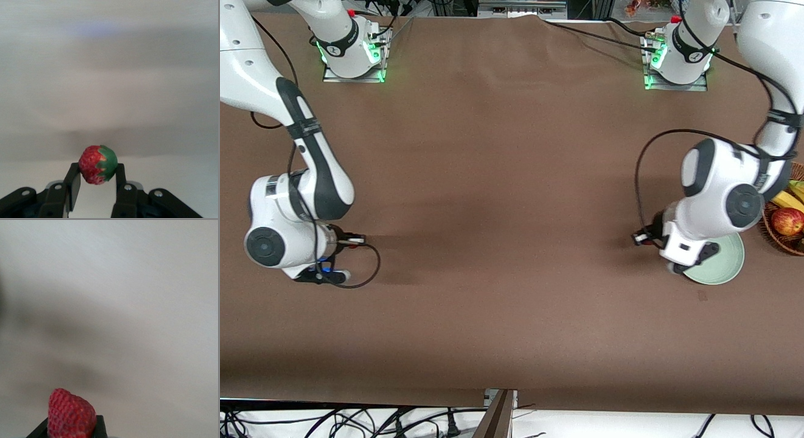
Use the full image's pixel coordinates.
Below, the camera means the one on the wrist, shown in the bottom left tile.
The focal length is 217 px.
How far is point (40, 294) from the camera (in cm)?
22.6
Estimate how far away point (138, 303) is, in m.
0.238
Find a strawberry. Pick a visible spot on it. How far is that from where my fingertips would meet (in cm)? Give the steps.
Where the fingertips would meet: pixel (73, 427), depth ~ 16.4 cm
Strawberry: pixel (71, 420), depth ~ 12.8 cm
Forward = object depth - fingertip depth = 12.8 - 16.4 = -3.6 cm
Right of the fingertips ~ 0.1 cm
Down from the fingertips ~ -1.8 cm
Total distance = sqrt(forward**2 + right**2 + down**2) = sqrt((-3.6)**2 + 0.1**2 + (-1.8)**2) = 4.0 cm
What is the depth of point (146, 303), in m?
0.238
